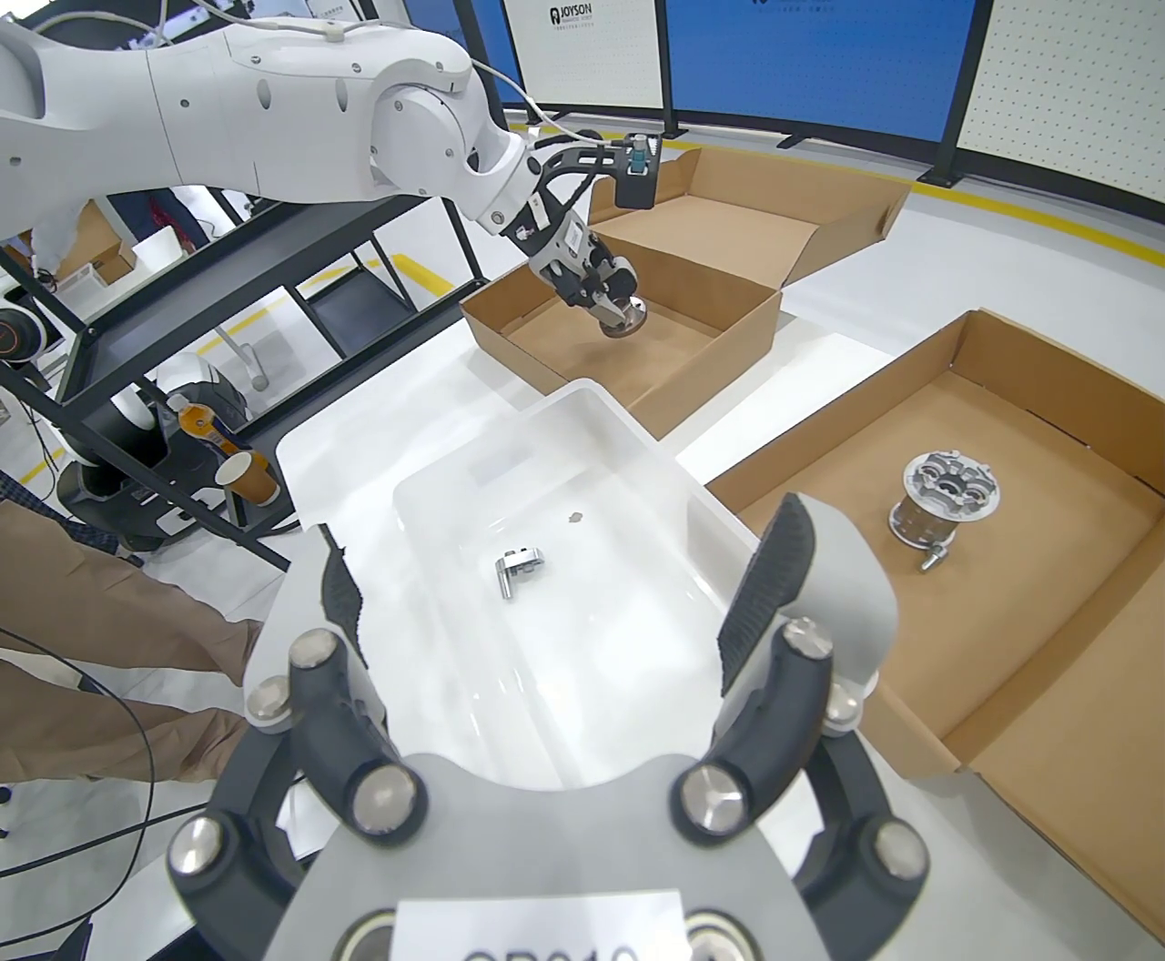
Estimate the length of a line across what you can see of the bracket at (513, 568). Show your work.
Actual size ≈ 4.2 cm
Edges: (499, 585), (532, 547)
Size in the image = √((532 − 499)² + (585 − 547)²) = 50 px
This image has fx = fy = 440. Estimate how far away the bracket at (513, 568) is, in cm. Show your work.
Distance = focal length × actual size ÷ size in the image = 440 × 4.2 ÷ 50 = 37.0 cm
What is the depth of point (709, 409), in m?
0.455
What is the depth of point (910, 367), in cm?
37.3
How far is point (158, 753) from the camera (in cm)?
86.1
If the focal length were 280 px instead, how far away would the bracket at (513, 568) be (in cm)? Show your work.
Distance = focal length × actual size ÷ size in the image = 280 × 4.2 ÷ 50 = 23.5 cm
